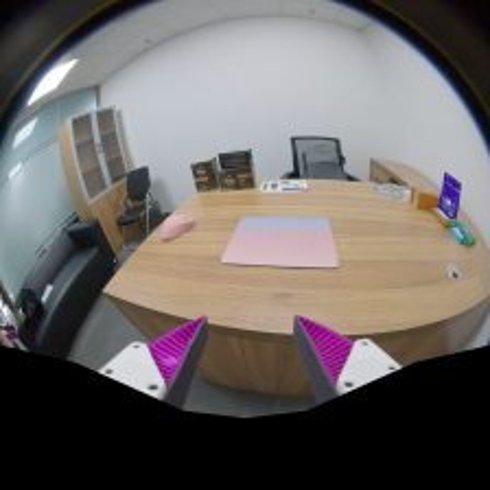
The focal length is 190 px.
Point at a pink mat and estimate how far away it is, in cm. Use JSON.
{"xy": [283, 243], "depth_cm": 45.4}
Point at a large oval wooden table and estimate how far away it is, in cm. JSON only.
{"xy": [307, 285], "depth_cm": 34.3}
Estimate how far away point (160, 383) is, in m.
0.061
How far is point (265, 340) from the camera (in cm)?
29.6
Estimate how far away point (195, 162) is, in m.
0.782
